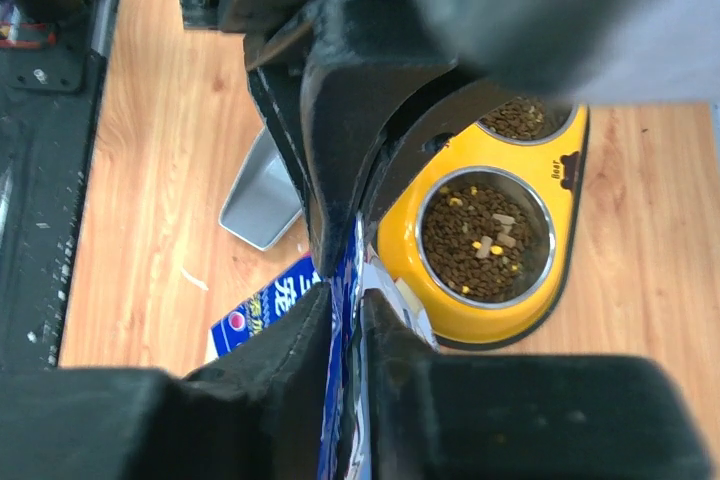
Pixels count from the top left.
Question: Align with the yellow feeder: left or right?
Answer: Right

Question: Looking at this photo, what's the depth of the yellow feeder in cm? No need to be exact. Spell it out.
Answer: Forty-three centimetres

